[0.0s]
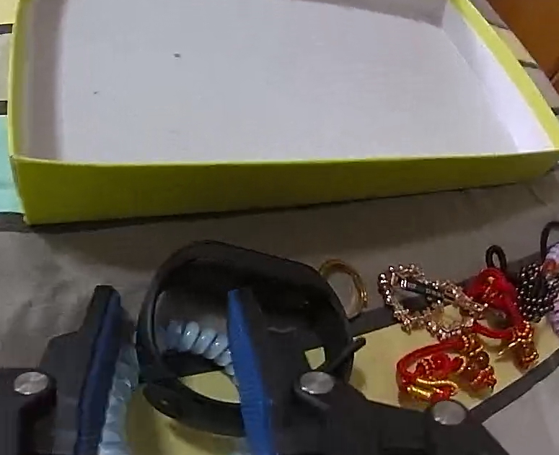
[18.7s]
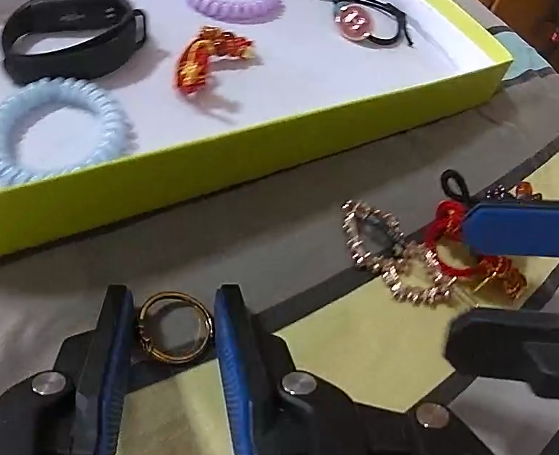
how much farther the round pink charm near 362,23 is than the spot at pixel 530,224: 9.4 cm
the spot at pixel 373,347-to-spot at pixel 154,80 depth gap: 3.4 cm
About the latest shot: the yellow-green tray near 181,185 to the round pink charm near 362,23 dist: 15.2 cm
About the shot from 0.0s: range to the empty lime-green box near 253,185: 13.9 cm
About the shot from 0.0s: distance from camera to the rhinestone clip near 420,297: 16.9 cm
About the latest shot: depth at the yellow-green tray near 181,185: 13.5 cm
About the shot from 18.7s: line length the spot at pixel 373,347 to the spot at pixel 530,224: 6.4 cm
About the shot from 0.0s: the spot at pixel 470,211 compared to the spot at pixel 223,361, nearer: The spot at pixel 223,361
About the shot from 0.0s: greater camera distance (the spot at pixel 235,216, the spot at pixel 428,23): The spot at pixel 428,23
